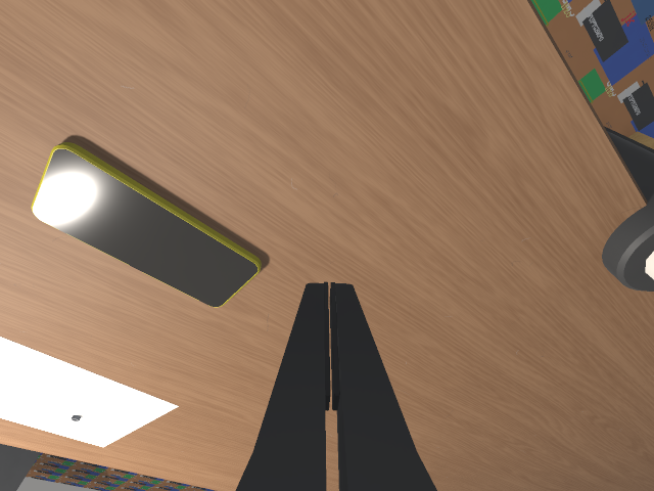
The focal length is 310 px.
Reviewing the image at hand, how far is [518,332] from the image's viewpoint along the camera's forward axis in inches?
12.94

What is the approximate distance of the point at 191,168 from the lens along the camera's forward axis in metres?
0.214

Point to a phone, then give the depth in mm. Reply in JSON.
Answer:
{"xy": [139, 227], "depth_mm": 236}

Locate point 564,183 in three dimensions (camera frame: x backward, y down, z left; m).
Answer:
(-0.219, -0.044, -0.168)

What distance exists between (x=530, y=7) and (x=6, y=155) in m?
0.331

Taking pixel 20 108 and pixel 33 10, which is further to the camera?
pixel 20 108

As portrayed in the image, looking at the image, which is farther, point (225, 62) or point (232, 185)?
point (232, 185)

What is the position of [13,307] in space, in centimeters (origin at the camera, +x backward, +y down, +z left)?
(-30.9, 6.2, 31.2)

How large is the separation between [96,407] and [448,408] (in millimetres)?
505

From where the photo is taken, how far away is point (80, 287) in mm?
290

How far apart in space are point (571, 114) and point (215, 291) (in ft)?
0.962

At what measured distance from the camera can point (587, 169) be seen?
0.698 ft

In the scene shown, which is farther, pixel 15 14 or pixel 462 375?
pixel 462 375

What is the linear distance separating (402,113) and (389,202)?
0.063 meters

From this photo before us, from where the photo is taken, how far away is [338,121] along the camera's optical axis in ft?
0.636

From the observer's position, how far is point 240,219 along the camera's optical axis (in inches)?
9.47

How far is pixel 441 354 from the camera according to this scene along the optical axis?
35.5cm

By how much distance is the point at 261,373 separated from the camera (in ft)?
1.262
